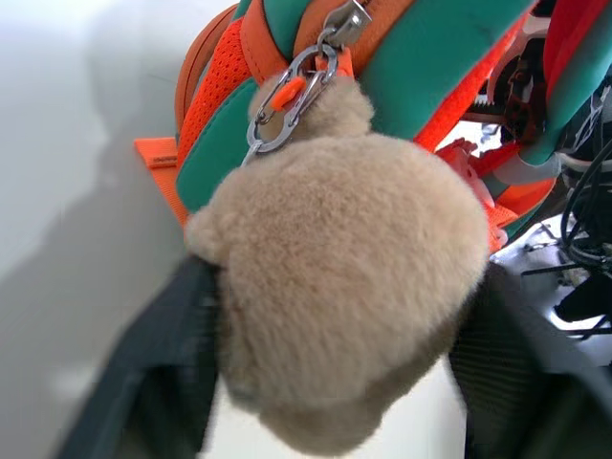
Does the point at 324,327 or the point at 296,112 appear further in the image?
the point at 296,112

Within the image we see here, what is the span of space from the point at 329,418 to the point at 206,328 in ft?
0.099

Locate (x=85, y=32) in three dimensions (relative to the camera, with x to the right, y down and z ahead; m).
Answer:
(-0.129, -0.116, 0.218)

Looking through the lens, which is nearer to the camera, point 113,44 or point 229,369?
point 229,369

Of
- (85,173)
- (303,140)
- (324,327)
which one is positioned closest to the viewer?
(324,327)

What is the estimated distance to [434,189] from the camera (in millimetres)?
73

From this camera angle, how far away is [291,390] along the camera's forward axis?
0.071m

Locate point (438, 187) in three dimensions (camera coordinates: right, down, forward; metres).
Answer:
(0.026, -0.008, 0.073)

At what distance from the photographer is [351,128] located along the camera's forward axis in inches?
3.73

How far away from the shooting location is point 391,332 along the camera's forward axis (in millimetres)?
68

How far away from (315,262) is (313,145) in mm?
27

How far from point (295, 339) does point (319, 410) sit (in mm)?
17

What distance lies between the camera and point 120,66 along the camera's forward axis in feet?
0.722

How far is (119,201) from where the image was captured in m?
0.182

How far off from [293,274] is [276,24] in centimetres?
8.1

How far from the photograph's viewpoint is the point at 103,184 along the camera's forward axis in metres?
0.182

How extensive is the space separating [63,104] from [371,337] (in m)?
0.201

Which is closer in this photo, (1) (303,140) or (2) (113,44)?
(1) (303,140)

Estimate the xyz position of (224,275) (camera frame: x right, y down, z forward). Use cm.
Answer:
(-1.6, 0.9, 7.5)

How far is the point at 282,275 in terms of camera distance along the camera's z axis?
69 mm

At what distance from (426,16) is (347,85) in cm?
2.6

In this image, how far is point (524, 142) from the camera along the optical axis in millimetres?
175

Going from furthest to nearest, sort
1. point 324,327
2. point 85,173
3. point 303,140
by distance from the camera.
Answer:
point 85,173
point 303,140
point 324,327
